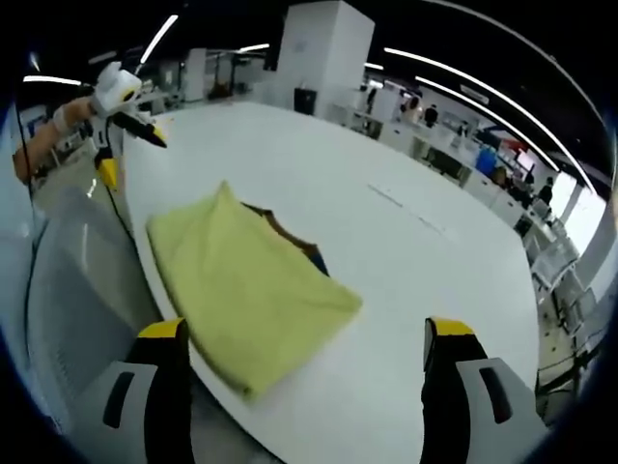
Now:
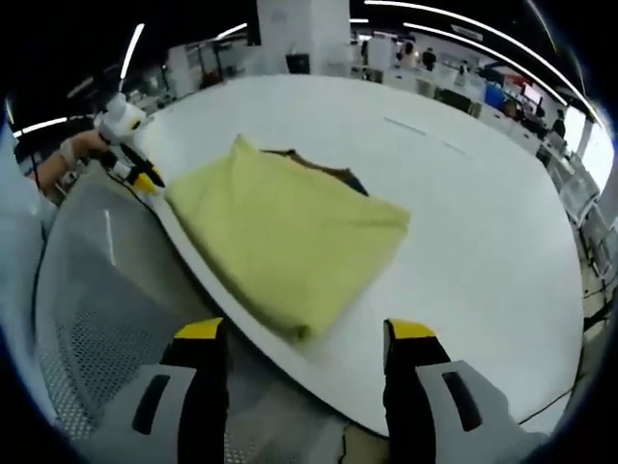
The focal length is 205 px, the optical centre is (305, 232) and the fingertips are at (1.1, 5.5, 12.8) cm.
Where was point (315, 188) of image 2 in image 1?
[281, 259]
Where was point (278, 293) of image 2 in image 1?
[230, 351]
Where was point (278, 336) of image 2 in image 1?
[227, 386]
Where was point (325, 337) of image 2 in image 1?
[266, 394]
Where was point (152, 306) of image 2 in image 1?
[122, 331]
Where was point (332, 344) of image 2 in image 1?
[272, 401]
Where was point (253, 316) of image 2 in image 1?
[207, 364]
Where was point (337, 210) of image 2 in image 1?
[295, 287]
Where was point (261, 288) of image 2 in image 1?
[216, 344]
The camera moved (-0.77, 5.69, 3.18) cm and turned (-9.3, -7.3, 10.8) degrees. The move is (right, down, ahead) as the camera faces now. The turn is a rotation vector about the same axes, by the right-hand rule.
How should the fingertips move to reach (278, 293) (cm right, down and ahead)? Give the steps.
Same point in image 1: (230, 351)
Lens distortion: too large to triangulate
Depth: about 19.5 cm
Right of the camera: about -2.6 cm
Down from the camera: about 6.0 cm
From the fingertips = (right, down, depth) - fingertips = (-2.6, 6.0, 19.5) - (1.1, 5.5, 12.8) = (-3.7, 0.5, 6.7) cm
If I closed now, would that point be between the fingertips? no
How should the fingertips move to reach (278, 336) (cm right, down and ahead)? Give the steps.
Same point in image 1: (227, 386)
Lens distortion: too large to triangulate
Depth: about 16.9 cm
Right of the camera: about -2.4 cm
Down from the camera: about 9.6 cm
From the fingertips = (right, down, depth) - fingertips = (-2.4, 9.6, 16.9) - (1.1, 5.5, 12.8) = (-3.5, 4.1, 4.1) cm
If I closed now, would that point be between the fingertips? no
